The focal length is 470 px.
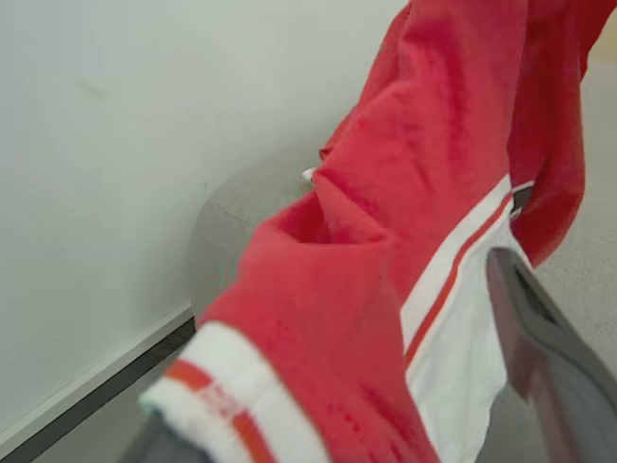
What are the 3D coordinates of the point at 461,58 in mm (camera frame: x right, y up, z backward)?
(62, 70, -180)

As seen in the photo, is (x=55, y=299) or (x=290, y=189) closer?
(x=290, y=189)

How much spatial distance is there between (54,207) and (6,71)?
155mm

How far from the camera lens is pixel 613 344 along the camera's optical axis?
368 mm

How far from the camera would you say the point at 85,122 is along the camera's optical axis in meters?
0.562

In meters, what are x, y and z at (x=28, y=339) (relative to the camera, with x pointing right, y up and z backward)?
(-0.331, -0.129, -0.600)

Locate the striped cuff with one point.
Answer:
(236, 424)

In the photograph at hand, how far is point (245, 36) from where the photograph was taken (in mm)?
694

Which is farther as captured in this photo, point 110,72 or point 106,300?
point 106,300

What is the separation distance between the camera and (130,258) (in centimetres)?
67.9

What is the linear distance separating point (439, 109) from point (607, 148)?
56.2cm

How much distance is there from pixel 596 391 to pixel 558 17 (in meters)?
0.197

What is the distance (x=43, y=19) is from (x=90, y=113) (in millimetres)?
107

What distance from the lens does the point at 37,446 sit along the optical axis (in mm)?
653

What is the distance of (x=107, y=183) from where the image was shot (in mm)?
611

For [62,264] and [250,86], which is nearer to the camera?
[62,264]

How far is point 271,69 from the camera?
0.757 meters

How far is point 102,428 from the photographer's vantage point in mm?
694
